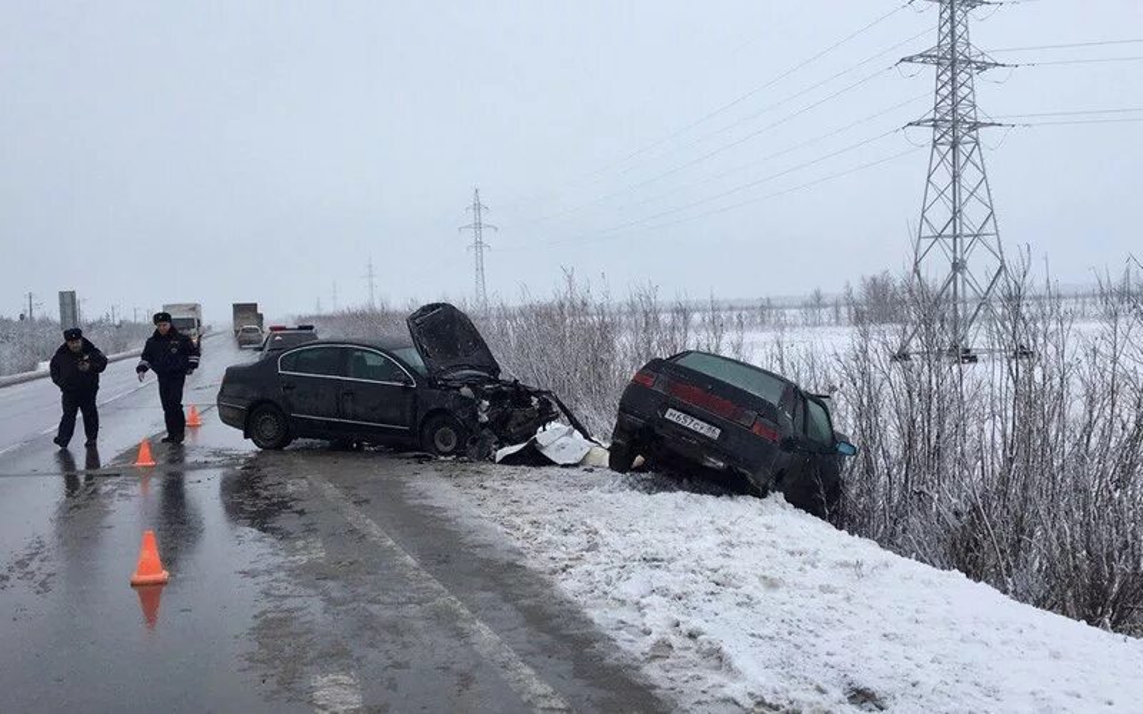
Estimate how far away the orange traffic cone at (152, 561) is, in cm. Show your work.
Opposite edges: (153, 530), (137, 586)
Physical size ~ 40.1 cm
Size in the image = sqrt((153 - 137)**2 + (586 - 530)**2) = 58 px
Focal length ~ 990 px
Depth = focal length * physical size / size in the image = 990 * 40.1 / 58 = 684.5 cm
